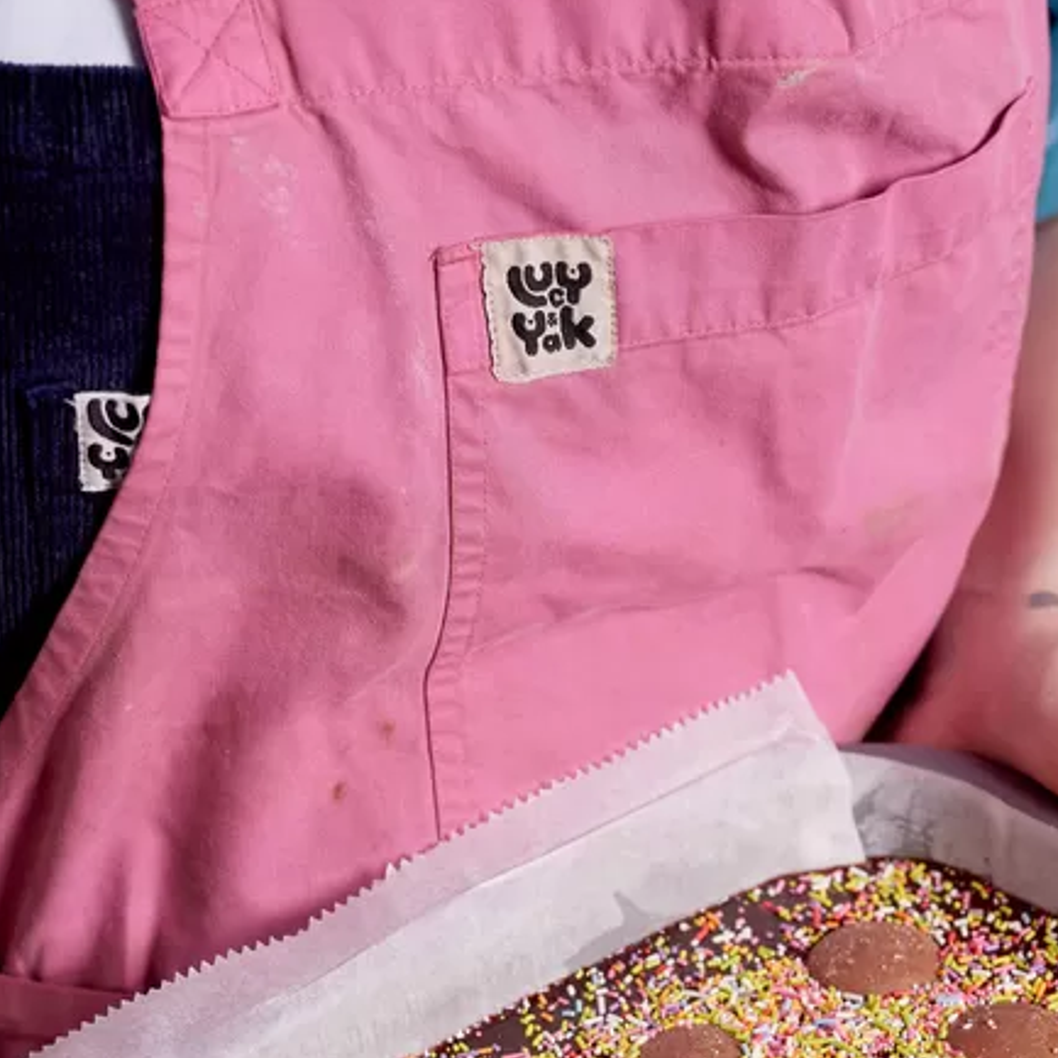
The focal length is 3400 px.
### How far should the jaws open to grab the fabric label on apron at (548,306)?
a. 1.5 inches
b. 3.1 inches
a. 1.5 inches

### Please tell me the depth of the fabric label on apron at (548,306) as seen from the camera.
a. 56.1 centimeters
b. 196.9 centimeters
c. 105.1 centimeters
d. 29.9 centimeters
c. 105.1 centimeters

